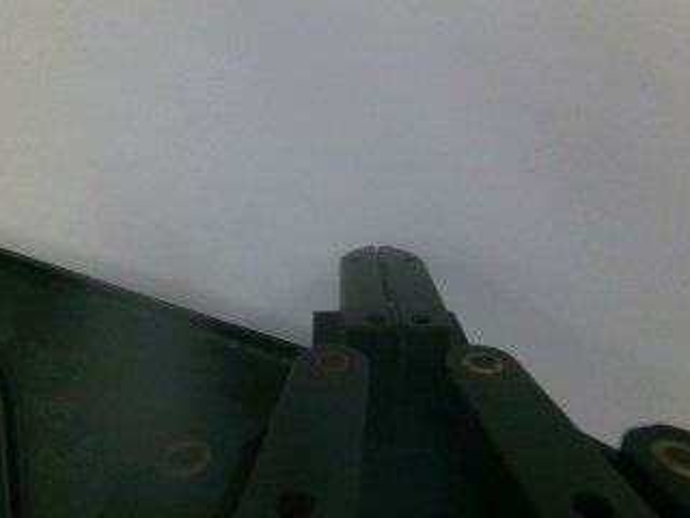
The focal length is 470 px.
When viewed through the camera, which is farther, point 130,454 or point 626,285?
point 626,285

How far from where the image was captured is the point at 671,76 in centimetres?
12.3

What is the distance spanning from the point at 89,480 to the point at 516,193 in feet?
0.371

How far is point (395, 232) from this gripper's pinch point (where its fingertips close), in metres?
0.016

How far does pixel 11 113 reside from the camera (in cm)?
13.4

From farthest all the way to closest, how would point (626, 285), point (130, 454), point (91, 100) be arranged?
point (91, 100), point (626, 285), point (130, 454)

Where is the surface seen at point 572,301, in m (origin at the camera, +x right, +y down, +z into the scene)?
(0.054, 0.010, 0.113)

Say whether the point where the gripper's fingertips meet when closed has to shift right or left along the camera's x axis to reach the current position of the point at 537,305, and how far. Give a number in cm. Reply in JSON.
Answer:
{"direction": "right", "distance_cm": 4.0}

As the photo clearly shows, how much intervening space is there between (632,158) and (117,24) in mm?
149

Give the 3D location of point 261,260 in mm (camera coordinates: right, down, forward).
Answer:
(-21, 0, 120)

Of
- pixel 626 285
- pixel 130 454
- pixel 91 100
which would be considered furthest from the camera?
pixel 91 100

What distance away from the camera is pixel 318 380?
0.065 meters

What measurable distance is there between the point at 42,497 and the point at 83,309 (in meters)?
0.036

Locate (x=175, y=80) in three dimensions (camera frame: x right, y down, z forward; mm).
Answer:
(-49, -51, 133)

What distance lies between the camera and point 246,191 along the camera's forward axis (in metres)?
0.124

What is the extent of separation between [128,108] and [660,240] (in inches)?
5.69

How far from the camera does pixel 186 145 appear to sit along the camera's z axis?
12.8cm

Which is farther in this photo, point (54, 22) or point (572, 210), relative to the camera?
point (54, 22)

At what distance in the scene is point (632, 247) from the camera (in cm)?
11.4

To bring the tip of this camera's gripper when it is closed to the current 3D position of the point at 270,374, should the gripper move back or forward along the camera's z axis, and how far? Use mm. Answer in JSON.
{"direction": "back", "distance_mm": 24}

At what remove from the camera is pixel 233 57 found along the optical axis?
134mm

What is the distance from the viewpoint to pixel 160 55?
13.5 centimetres

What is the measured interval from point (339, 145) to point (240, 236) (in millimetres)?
36

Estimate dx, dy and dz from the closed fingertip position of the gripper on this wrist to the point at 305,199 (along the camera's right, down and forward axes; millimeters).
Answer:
(-17, -22, 10)

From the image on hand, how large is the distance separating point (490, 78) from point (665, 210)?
0.180 feet

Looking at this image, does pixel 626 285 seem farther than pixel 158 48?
No

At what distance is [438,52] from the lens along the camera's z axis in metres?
0.129
